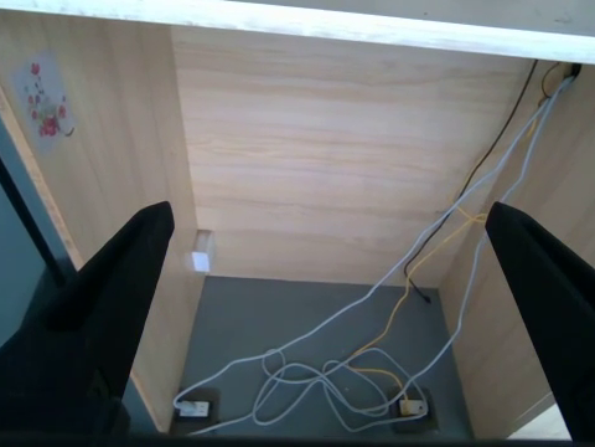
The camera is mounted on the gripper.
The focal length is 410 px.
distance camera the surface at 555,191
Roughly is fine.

About 0.76 m from the camera.

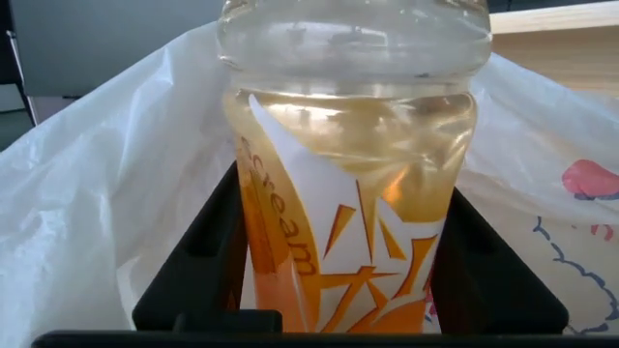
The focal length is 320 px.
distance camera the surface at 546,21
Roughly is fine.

About 0.20 m from the camera.

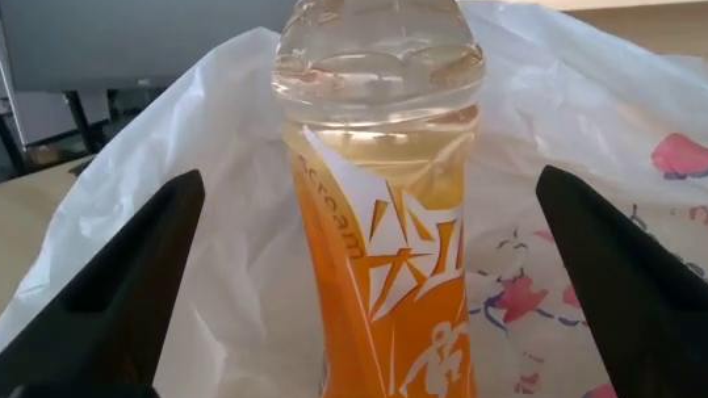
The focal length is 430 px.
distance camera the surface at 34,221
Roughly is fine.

About 0.47 m from the camera.

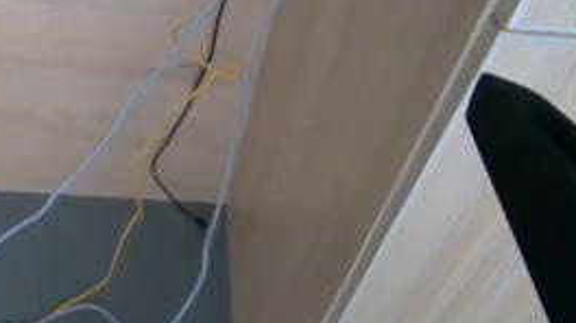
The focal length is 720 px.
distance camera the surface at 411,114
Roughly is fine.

About 0.54 m from the camera.

